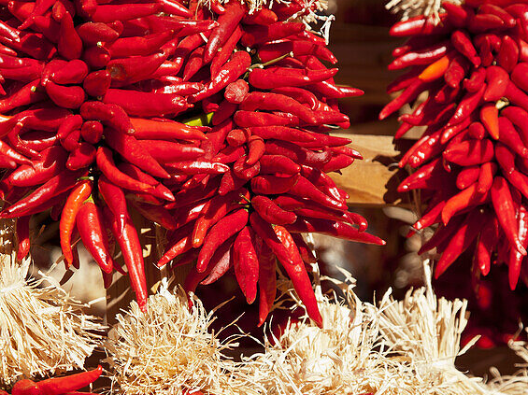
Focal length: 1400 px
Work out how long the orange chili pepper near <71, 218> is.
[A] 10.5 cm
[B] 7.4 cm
[B]
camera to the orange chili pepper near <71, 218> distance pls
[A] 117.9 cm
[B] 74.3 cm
[A]
